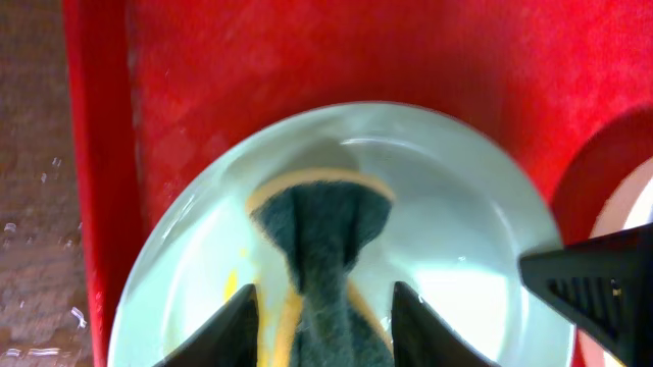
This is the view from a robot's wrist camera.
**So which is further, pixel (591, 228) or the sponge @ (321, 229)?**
Pixel (591, 228)

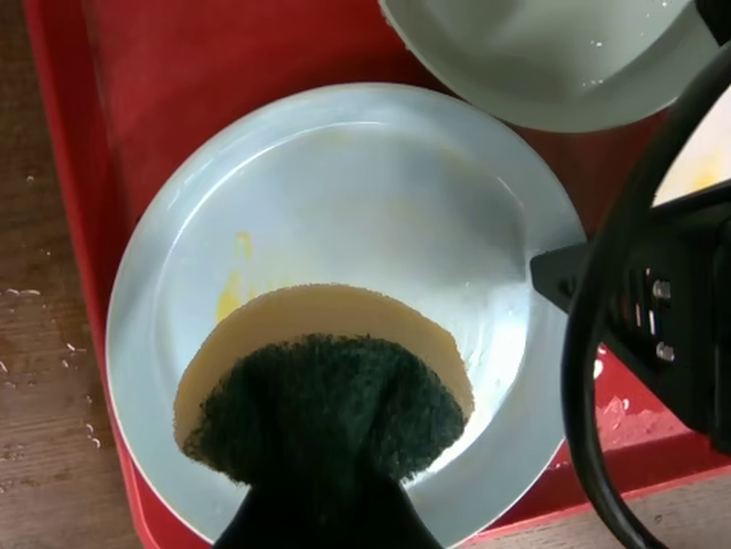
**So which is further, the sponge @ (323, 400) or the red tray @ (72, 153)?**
The red tray

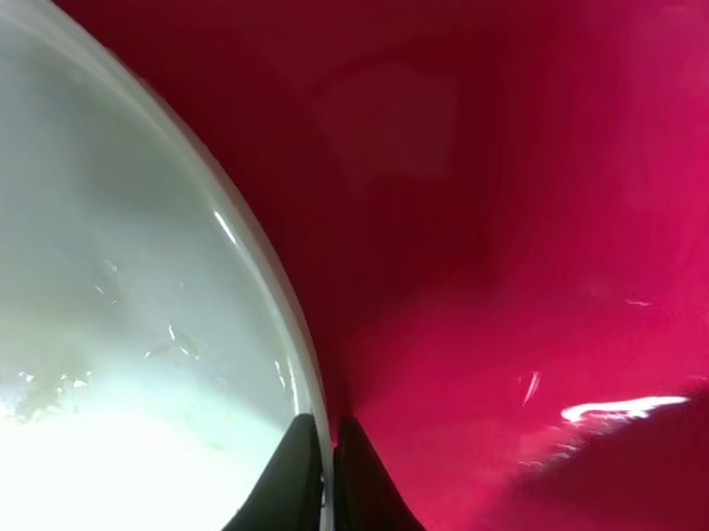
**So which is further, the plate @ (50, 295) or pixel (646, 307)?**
The plate @ (50, 295)

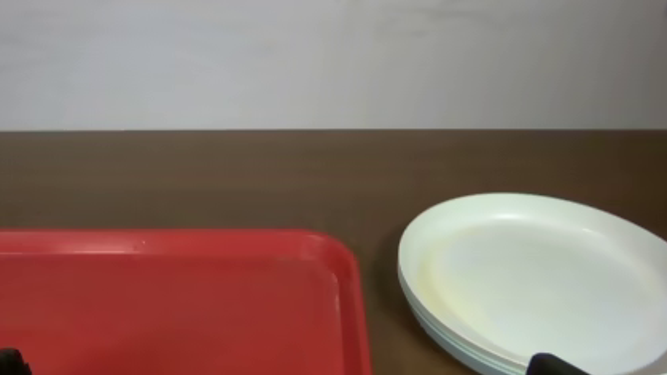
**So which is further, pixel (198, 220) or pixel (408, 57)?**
Pixel (408, 57)

